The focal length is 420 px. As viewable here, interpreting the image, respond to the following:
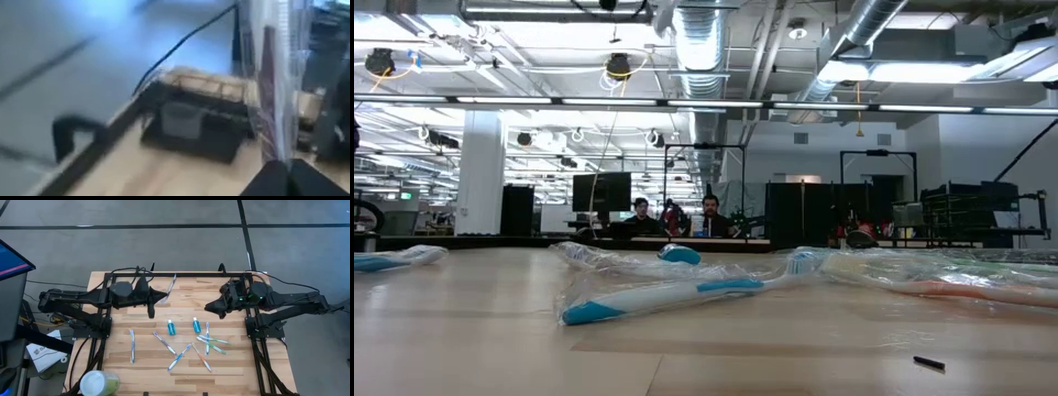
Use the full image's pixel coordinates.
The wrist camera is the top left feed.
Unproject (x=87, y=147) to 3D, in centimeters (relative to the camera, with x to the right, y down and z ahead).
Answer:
(-12.8, 7.6, 66.3)

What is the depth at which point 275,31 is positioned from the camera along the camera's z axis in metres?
0.123

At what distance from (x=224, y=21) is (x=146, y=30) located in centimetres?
64.7

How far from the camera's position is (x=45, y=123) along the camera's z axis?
2.202 meters

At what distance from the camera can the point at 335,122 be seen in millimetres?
662

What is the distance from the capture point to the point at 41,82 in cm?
253.7

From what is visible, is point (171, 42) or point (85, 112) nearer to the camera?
point (85, 112)

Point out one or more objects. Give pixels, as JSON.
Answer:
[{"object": "clear-wrapped toothbrush", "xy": [273, 19]}]

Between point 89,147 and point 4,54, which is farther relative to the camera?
point 4,54

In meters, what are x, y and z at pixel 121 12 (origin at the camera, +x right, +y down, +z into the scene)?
(-0.416, -0.695, 3.496)

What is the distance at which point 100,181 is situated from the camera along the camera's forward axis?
2.037 ft

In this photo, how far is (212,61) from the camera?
2768 mm

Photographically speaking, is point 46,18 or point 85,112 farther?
point 46,18

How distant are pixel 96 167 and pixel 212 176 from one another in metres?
0.171

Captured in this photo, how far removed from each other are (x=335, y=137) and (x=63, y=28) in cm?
280.2

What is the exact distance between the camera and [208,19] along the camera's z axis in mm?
3383

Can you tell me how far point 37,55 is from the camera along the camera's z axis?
9.245 ft

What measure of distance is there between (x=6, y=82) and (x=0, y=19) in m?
0.967
